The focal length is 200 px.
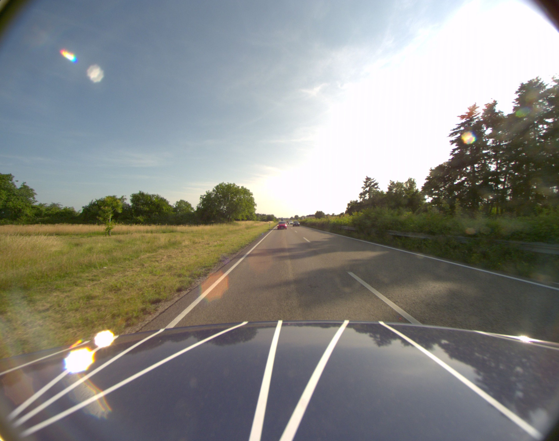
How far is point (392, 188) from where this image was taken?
163 feet

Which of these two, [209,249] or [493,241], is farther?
[209,249]

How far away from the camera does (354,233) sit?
17172mm

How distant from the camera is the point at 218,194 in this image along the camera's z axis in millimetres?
44420

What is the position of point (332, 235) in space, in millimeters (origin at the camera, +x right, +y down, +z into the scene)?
(5417, 1291, 20420)

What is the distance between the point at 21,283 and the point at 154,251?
5401 mm

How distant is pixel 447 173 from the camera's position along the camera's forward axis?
2916cm

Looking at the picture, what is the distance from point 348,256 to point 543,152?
26.5 metres

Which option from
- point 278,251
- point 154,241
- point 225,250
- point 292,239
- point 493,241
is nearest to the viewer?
point 493,241

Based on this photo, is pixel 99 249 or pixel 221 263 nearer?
pixel 221 263

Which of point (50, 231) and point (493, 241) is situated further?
point (50, 231)

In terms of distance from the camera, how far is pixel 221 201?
4486 cm

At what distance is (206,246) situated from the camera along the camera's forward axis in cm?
1414

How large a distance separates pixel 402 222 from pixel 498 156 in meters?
25.8

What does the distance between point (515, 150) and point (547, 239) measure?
95.9 ft

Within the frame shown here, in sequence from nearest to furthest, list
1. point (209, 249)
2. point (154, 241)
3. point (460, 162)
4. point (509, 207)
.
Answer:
point (209, 249)
point (154, 241)
point (509, 207)
point (460, 162)

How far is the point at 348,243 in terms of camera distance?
13332mm

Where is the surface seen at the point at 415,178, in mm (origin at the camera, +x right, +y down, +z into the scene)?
(30636, -10064, 44624)

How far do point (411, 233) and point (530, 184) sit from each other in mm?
22817

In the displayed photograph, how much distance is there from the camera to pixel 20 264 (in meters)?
7.56

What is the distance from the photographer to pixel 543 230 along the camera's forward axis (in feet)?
17.4

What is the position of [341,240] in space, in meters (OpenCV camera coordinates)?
(4.75, 1.37, 15.29)

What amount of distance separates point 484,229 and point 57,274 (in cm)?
1402
